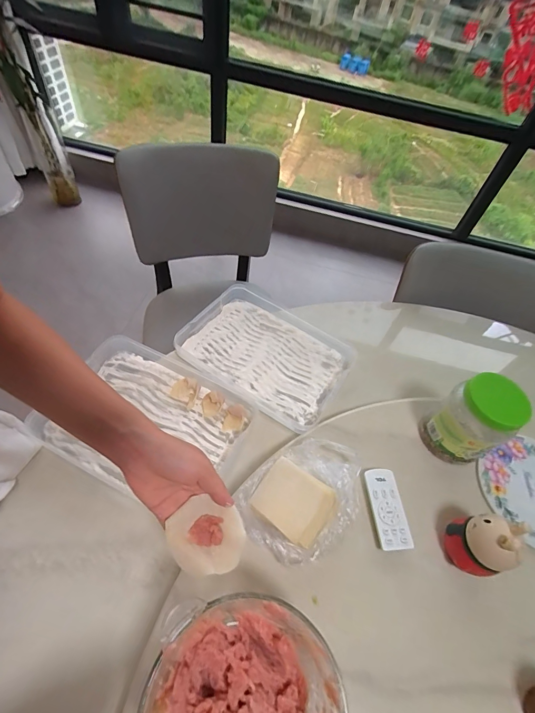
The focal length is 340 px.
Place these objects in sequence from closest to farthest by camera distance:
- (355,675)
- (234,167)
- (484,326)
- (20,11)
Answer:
(355,675), (234,167), (20,11), (484,326)

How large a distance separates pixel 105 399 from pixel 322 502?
0.980 ft

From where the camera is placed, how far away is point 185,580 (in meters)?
0.425

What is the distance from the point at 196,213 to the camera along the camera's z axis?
3.325ft

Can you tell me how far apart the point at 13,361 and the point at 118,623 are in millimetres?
354

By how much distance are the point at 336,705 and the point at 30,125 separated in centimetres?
248.9

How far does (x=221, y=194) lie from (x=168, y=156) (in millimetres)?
174

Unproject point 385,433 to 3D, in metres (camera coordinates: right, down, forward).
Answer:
(0.201, 0.131, 0.583)

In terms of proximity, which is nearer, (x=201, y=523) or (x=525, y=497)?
(x=201, y=523)

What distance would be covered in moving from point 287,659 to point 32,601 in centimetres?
33.0

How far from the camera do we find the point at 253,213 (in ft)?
3.347

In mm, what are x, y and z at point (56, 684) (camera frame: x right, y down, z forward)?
(-247, 383, 402)

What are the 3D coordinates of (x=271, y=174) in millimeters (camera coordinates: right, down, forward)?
(11, -513, 967)

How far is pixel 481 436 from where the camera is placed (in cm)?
48.7

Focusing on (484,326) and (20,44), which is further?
(484,326)

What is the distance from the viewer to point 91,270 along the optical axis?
2.022 m

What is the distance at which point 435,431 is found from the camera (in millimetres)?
547

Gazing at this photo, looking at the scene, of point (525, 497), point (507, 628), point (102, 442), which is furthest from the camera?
point (525, 497)

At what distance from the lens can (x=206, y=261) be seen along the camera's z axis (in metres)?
2.067

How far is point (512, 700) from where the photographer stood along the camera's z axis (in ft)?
1.309

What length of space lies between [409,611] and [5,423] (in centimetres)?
59.1

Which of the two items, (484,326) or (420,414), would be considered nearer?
(420,414)

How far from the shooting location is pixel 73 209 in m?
2.252
